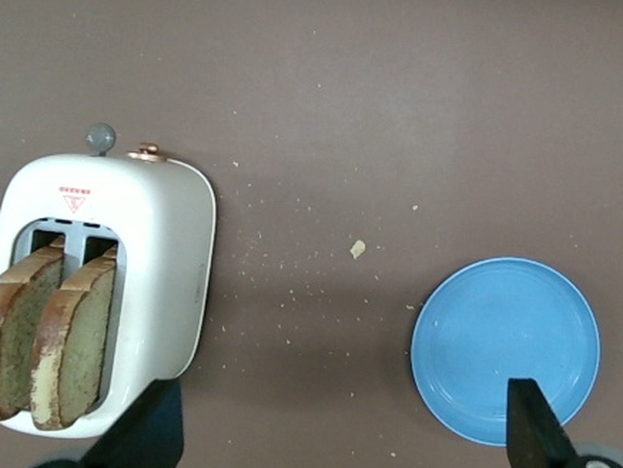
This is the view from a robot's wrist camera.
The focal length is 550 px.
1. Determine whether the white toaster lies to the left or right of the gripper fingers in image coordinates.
Left
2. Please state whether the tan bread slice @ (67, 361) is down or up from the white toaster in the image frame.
Down
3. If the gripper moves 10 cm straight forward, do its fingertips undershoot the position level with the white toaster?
Yes
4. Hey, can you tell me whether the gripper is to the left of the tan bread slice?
No
